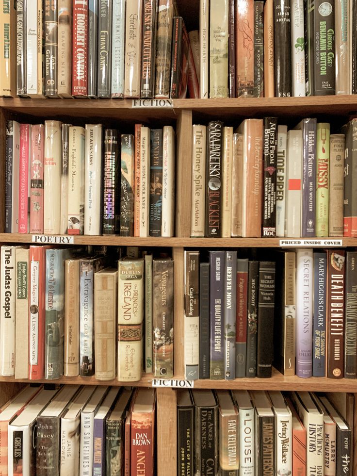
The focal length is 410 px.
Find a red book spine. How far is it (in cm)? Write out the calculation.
Position in the image: (36, 312)
Endpoints: (35, 379), (37, 246)
Apparent span = sqrt((37 - 35)**2 + (379 - 246)**2) = 133 px
Actual span ~ 24.4 cm
Distance from the camera = focal length * actual span / apparent span = 410 * 24.4 / 133 = 75.2 cm
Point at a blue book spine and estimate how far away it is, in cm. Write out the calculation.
Position in the image: (319, 315)
Endpoints: (318, 376), (320, 253)
Apparent span = sqrt((320 - 318)**2 + (376 - 253)**2) = 123 px
Actual span ~ 22.7 cm
Distance from the camera = focal length * actual span / apparent span = 410 * 22.7 / 123 = 75.7 cm
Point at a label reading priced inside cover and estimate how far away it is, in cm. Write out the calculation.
Position in the image: (310, 242)
Endpoints: (279, 242), (341, 242)
Apparent span = 341 - 279 = 62 px
Actual span ~ 11.4 cm
Distance from the camera = focal length * actual span / apparent span = 410 * 11.4 / 62 = 75.4 cm
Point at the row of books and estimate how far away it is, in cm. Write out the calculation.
Position in the image: (89, 180)
Endpoints: (6, 175), (173, 184)
Apparent span = sqrt((173 - 6)**2 + (184 - 175)**2) = 167 px
Actual span ~ 31.5 cm
Distance from the camera = focal length * actual span / apparent span = 410 * 31.5 / 167 = 77.3 cm
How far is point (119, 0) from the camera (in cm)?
72.5
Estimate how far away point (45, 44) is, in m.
0.728
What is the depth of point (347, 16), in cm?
71.9
